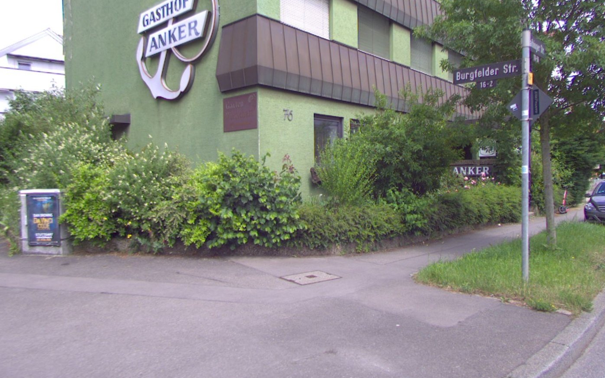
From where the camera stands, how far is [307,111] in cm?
1107

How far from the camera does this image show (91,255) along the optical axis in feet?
23.7

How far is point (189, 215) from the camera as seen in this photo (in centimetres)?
720

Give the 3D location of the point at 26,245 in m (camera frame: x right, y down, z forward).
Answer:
(-4.92, 0.98, 7.37)

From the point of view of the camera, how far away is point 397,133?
9.08 m

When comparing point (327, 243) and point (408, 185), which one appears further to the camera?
point (408, 185)

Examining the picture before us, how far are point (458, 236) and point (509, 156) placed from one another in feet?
21.0

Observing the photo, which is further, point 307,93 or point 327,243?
point 307,93

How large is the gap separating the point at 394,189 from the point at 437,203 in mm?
1497

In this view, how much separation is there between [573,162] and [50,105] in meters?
23.5

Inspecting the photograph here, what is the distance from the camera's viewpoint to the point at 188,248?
7.60 m

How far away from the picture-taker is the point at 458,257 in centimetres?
770

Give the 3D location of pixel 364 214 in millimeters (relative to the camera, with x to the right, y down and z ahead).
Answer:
(1179, 473, 8345)

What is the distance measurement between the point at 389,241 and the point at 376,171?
156cm

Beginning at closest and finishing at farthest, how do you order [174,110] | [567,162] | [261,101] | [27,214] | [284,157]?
[27,214], [261,101], [284,157], [174,110], [567,162]

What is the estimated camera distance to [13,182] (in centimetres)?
839

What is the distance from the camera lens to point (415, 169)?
9.98m

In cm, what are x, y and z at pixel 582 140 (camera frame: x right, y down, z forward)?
(1437, -239, 2327)

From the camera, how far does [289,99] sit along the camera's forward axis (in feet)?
34.6

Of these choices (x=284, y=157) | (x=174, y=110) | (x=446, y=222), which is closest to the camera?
(x=284, y=157)

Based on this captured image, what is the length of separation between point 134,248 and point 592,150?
2376 centimetres

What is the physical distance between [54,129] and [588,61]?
965 centimetres

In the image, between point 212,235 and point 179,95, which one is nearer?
point 212,235
